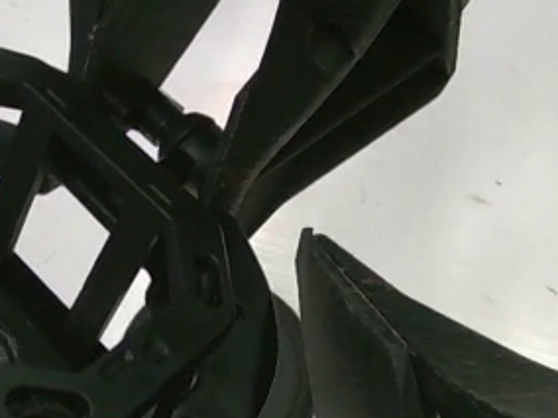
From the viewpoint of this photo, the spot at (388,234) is 0.471 m away.
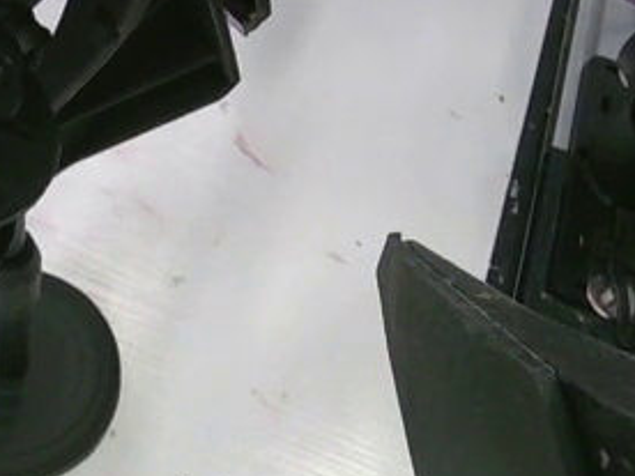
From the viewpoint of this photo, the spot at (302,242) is 0.528 m away.
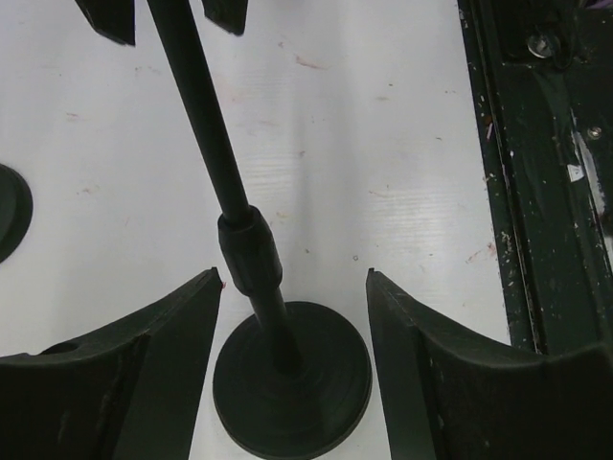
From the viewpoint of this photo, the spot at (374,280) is 0.134 m away.
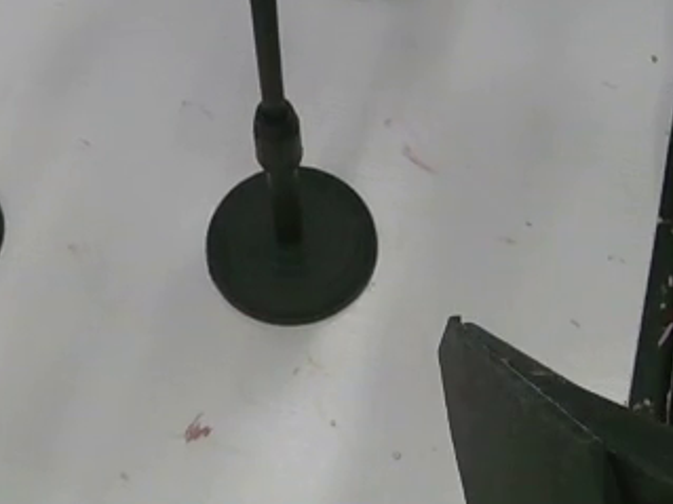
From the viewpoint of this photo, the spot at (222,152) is 0.575 m away.
